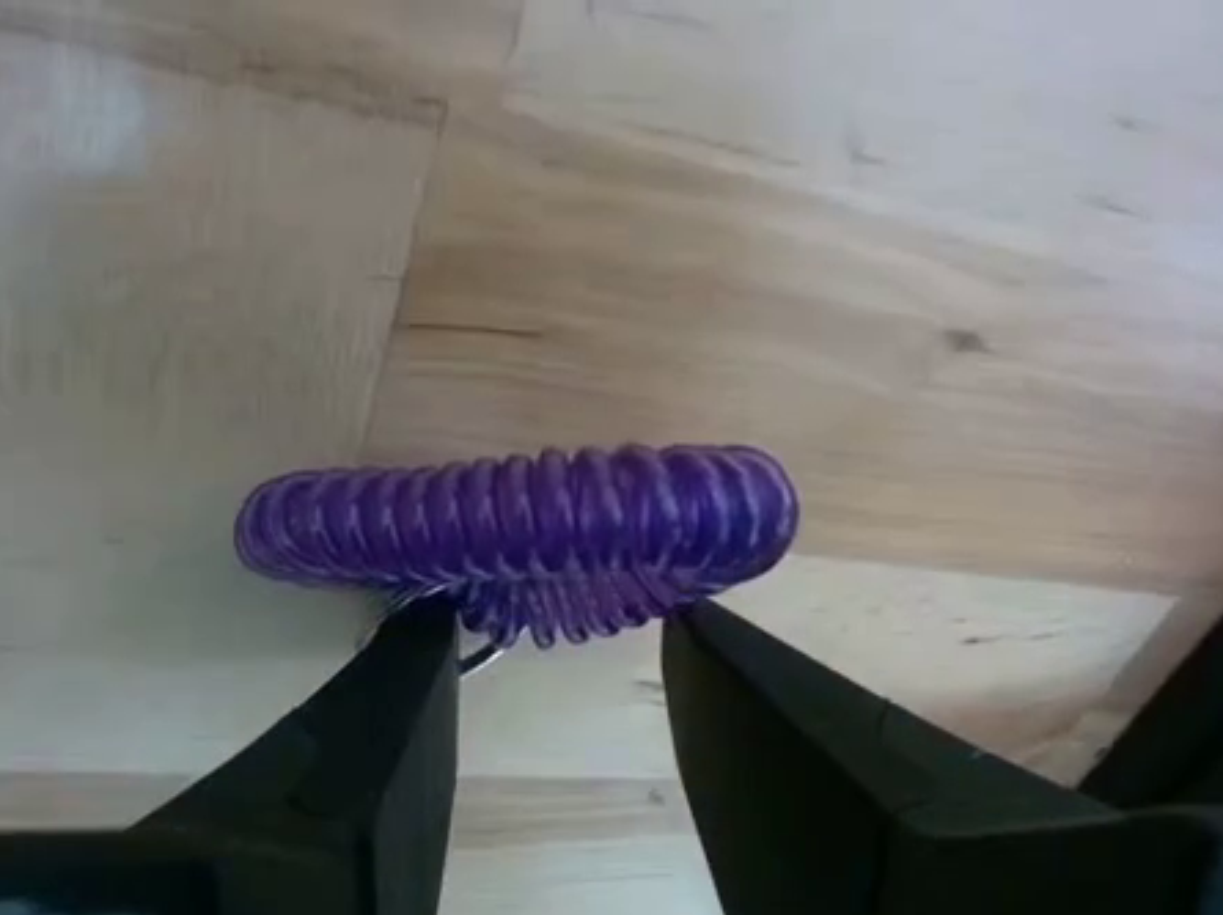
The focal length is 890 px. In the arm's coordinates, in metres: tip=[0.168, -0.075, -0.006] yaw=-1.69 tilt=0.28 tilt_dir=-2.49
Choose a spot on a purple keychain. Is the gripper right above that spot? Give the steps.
Purple keychain: pixel (573, 539)
Spot straight below the gripper: (578, 639)
Gap right in the picture ≈ -0.003 m
Gap up in the picture ≈ 0.021 m
Picture right, in the arm's axes = (cos(yaw), sin(yaw)) = (cos(-1.69), sin(-1.69)) = (-0.119, -0.993)
Picture up, in the arm's axes = (-sin(yaw), cos(yaw)) = (0.993, -0.119)
Move = gap right × picture right + gap up × picture up = -0.003 × (-0.119, -0.993) + 0.021 × (0.993, -0.119) = (0.021, 0.000) m
Goal = tip + move = (0.168, -0.075) + (0.021, 0.000) = (0.189, -0.075) m
Length of the move = √(0.021² + 0.000²) = 0.021 m
Lined up (within 0.02 m)? 0.021 ≥ 0.02, so no
